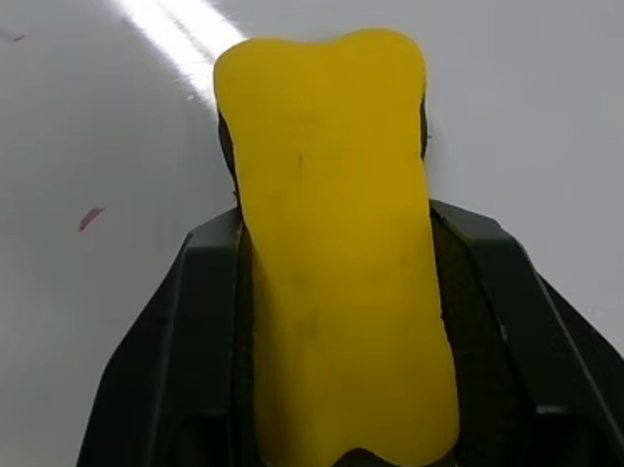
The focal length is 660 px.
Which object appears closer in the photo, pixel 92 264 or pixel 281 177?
pixel 281 177

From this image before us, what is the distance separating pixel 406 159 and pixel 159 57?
0.060 m

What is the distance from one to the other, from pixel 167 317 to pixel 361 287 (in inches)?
1.05

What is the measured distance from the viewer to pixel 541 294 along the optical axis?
74mm

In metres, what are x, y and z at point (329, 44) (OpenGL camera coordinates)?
(0.003, 0.029, -0.101)

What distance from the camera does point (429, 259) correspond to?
8.9cm

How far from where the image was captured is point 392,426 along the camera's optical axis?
0.083m

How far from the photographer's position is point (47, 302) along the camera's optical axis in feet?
0.398

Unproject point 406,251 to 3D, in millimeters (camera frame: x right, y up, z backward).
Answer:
(12, -2, -89)

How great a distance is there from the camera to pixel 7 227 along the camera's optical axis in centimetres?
12.3

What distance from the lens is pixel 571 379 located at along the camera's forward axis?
67mm

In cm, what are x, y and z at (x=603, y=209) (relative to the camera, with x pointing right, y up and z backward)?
(5.3, 0.5, -12.3)

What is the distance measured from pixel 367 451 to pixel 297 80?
0.052 m

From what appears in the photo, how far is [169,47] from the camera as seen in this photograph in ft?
0.419

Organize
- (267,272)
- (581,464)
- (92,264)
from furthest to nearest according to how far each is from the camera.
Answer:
(92,264)
(267,272)
(581,464)

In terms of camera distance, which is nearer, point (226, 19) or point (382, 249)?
point (382, 249)

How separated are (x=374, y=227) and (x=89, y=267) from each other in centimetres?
6.0

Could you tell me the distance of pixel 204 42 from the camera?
12.8 cm

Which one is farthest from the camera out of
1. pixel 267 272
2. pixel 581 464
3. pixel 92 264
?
pixel 92 264

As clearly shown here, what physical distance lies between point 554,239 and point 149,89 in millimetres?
82

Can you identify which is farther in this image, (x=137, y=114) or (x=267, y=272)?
(x=137, y=114)

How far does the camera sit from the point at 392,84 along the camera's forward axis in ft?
0.324
